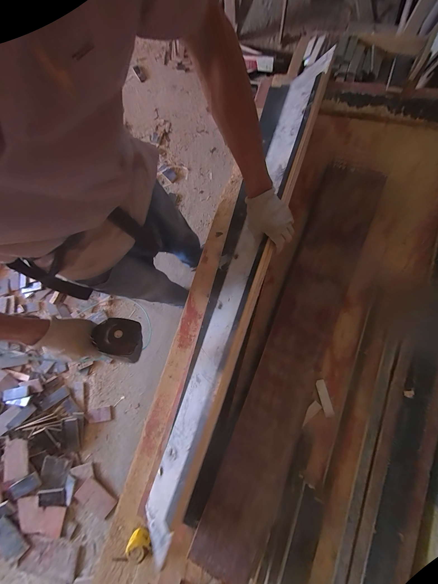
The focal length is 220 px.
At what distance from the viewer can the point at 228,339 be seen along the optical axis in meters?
0.558

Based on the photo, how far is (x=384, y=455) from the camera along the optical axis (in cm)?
58.4

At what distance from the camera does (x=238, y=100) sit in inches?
14.91

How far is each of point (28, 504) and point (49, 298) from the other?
48.17 inches

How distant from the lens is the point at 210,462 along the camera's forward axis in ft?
1.919

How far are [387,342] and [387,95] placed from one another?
78.5cm

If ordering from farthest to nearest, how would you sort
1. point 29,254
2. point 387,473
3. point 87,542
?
point 87,542, point 387,473, point 29,254

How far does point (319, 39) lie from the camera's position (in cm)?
77.2

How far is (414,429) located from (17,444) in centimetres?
199.4

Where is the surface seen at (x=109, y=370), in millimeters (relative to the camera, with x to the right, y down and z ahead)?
(-707, 507, 1419)

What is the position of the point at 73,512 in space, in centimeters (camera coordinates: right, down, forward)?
(-85.6, 129.4, 129.4)

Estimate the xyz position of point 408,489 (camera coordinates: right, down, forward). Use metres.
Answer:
(0.489, 0.510, 0.568)

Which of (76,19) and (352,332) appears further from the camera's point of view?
(352,332)

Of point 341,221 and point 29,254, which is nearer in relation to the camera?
point 29,254

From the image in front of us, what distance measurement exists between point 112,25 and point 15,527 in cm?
226.9

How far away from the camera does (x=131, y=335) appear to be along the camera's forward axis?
0.460 metres

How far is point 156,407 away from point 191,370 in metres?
0.188

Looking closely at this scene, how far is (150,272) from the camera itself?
26.07 inches

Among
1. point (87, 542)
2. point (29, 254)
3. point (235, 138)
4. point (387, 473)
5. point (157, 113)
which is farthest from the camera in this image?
point (157, 113)

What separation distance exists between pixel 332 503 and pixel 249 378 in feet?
1.273

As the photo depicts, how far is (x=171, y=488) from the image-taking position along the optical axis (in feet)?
1.770

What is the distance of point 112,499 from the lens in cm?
126.3
